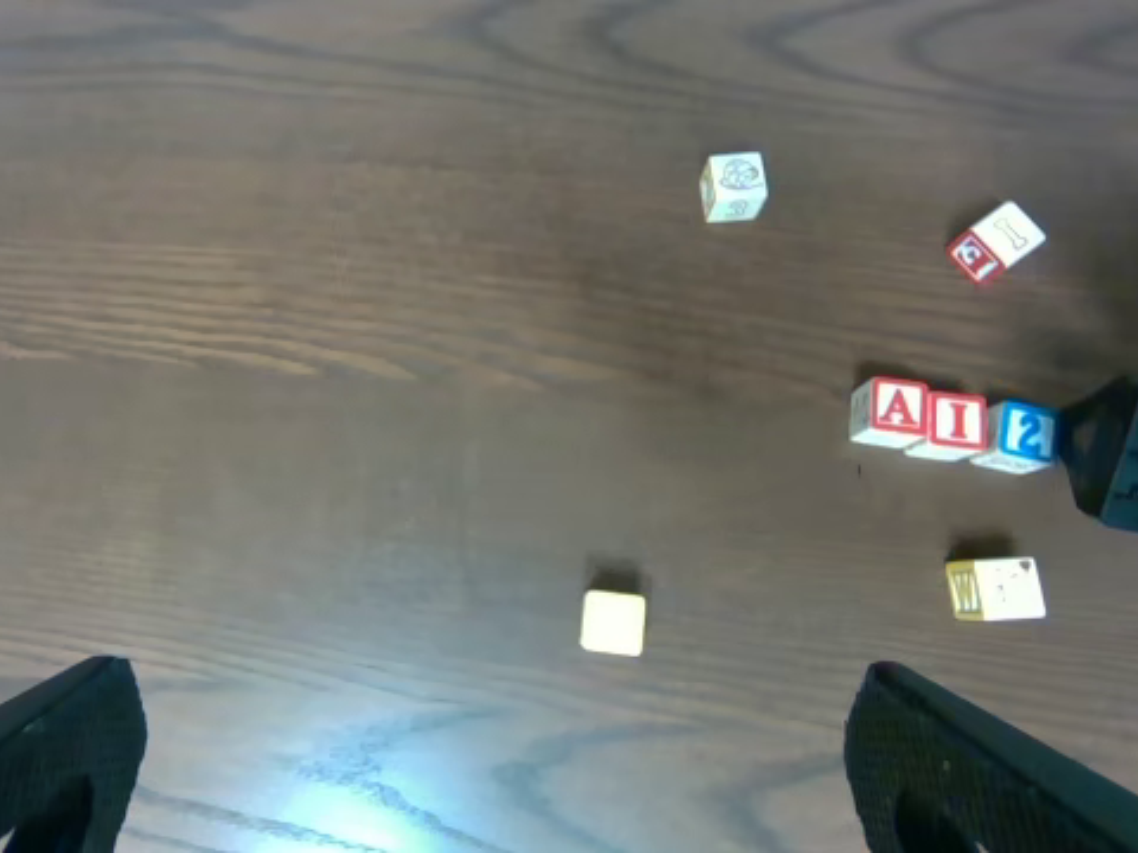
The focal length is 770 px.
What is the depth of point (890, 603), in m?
0.415
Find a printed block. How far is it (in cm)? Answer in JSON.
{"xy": [996, 588], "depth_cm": 38.4}
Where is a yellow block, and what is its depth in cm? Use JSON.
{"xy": [612, 621], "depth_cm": 39.3}
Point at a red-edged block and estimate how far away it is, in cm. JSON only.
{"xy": [996, 245], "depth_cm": 42.7}
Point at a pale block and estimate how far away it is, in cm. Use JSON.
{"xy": [736, 186], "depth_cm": 44.4}
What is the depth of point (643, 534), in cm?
43.3
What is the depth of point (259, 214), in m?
0.495
